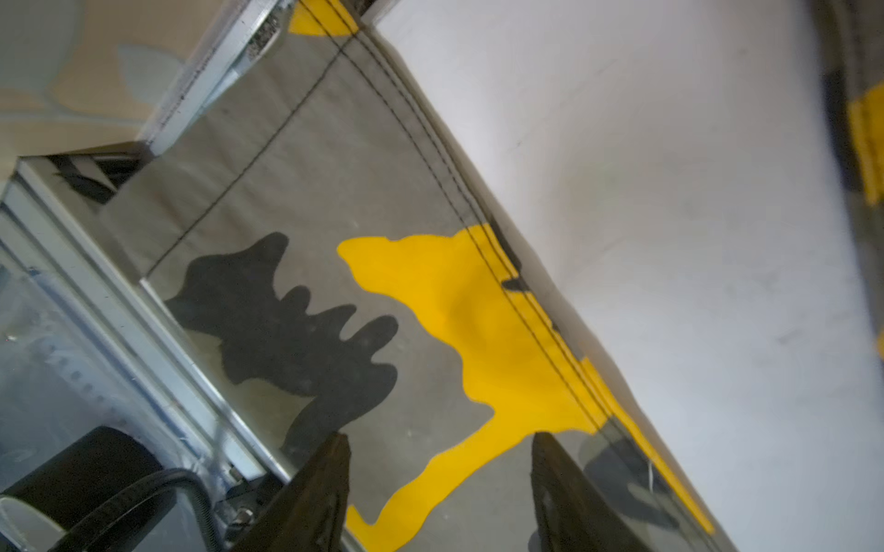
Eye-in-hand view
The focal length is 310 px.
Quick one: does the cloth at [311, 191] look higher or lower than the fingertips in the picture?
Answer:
Higher
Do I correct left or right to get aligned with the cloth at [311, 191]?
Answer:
Left
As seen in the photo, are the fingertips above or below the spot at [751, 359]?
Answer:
Below
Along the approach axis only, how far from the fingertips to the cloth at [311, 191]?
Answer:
6.6 centimeters
